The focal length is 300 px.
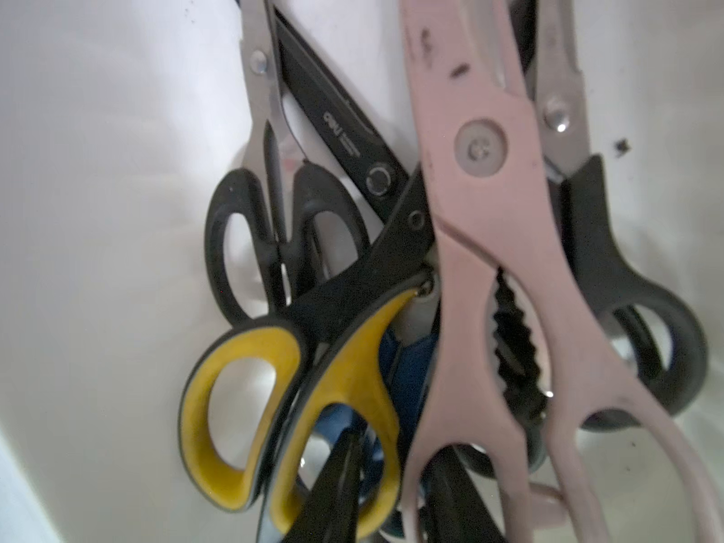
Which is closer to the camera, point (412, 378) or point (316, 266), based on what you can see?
point (412, 378)

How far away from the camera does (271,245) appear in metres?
0.104

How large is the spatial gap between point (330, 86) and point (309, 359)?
0.075 metres

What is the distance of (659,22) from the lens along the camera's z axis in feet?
0.230

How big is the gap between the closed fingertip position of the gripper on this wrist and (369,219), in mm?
68

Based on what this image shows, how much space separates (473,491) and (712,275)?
9.0cm

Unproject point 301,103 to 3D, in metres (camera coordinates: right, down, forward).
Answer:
(-0.019, -0.048, 0.096)

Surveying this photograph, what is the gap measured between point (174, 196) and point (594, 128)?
0.441 ft

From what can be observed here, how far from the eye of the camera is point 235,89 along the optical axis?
0.342 ft

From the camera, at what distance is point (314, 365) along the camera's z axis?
81 mm

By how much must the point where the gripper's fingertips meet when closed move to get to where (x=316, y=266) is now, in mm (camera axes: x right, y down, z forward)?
(-23, -52, 12)

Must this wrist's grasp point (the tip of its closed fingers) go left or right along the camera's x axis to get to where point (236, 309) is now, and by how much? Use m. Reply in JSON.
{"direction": "left", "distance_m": 0.055}

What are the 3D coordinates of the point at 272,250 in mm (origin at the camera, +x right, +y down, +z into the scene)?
(-29, -7, 104)

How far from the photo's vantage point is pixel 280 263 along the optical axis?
4.18 inches

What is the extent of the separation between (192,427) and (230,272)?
0.179 feet

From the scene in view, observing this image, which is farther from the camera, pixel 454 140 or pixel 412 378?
pixel 412 378

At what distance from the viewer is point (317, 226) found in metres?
0.109

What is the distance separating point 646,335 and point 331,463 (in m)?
0.093

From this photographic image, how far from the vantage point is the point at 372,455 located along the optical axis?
0.086 metres

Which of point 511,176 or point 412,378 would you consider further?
point 412,378

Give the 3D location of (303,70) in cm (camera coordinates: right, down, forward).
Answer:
(-1.7, -5.6, 9.3)

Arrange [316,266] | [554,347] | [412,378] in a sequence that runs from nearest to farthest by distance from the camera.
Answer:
[554,347] < [412,378] < [316,266]

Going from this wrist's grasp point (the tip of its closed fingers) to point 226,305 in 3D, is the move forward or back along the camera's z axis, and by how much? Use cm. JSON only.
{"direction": "forward", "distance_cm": 2.2}

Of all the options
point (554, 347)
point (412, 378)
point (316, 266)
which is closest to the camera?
point (554, 347)

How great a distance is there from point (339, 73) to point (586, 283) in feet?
0.294

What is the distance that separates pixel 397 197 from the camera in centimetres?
9.2

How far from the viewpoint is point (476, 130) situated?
0.062 metres
